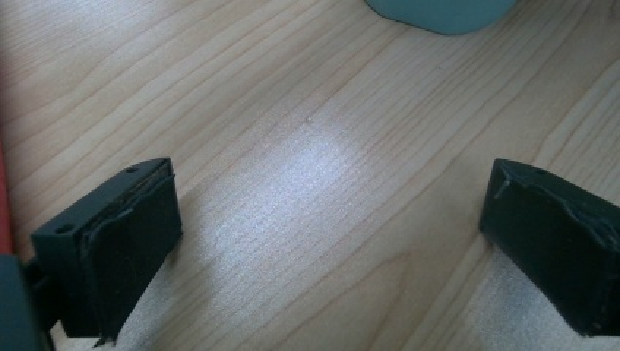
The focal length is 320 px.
[request] Distance of the spot at <515, 75> from the lens?
A) 7.2 cm
B) 12.2 cm
[reply] B
[request] Distance of the spot at <120, 136> from the lens?
A) 5.2 cm
B) 2.5 cm
C) 22.4 cm
D) 10.8 cm
[reply] D
[request] Distance of the spot at <490, 135> from the lens?
A) 11.1 cm
B) 17.2 cm
[reply] A
[request] Distance of the spot at <277, 196> from the lens?
A) 10.1 cm
B) 5.4 cm
[reply] A
[request] Distance of the spot at <133, 277> from the lens?
A) 6.5 cm
B) 10.2 cm
[reply] A
[request] Distance of the spot at <524, 47> from the lens?
A) 5.2 cm
B) 12.7 cm
C) 8.1 cm
[reply] B
[request] depth from camera for the spot at <356, 206>
A) 10.0 cm
B) 40.6 cm
C) 20.2 cm
D) 5.0 cm
[reply] A
